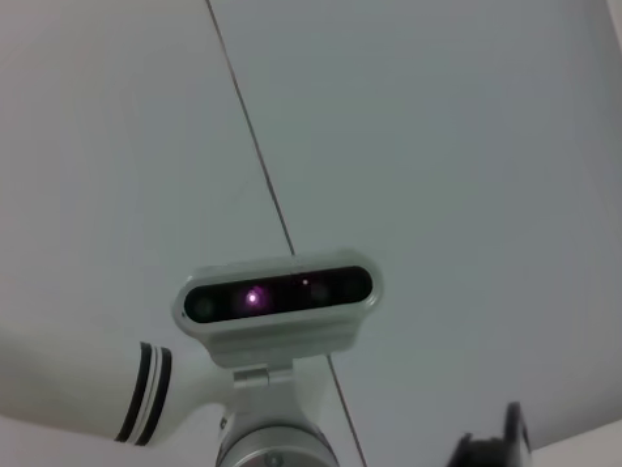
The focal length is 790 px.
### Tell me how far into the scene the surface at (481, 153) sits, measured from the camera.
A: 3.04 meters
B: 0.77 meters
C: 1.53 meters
B

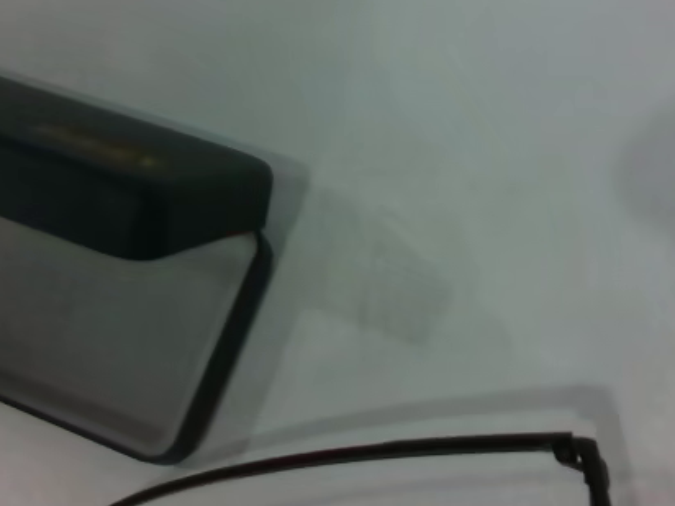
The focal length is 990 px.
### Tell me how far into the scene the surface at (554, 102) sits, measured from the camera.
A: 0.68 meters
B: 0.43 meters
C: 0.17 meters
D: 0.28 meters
D

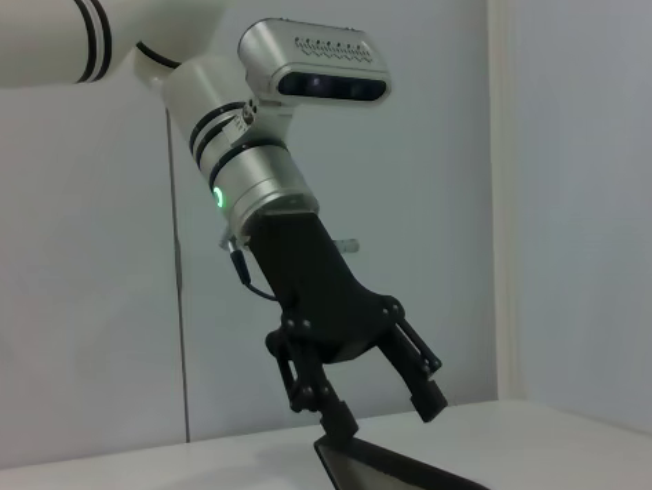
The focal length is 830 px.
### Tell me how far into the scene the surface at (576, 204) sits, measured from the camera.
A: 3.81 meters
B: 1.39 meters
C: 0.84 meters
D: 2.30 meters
C

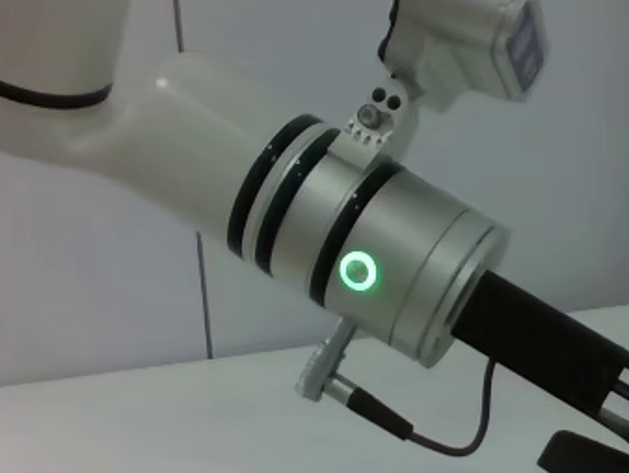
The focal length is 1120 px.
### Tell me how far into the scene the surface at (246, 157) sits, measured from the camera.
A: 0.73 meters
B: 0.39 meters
B

